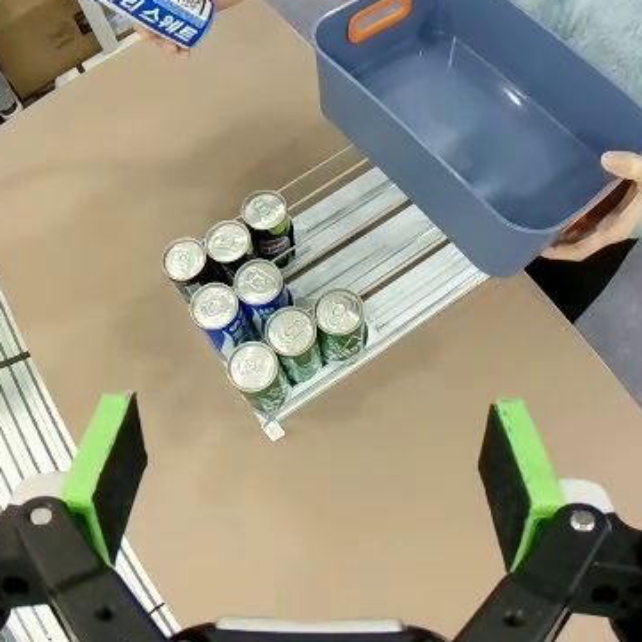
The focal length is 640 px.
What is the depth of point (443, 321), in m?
0.77
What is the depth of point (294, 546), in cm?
67.1
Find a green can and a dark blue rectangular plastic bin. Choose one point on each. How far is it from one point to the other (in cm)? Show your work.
Green can: pixel (256, 377), depth ≈ 62.2 cm
Dark blue rectangular plastic bin: pixel (466, 102), depth ≈ 62.9 cm
Offset across the image ≈ 35.0 cm
Depth offset = 62.9 - 62.2 = 0.7 cm
Straight-line distance = sqrt(offset across the image^2 + depth offset^2) = sqrt(35.0^2 + 0.7^2) = 35.0 cm
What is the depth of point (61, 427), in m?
0.89
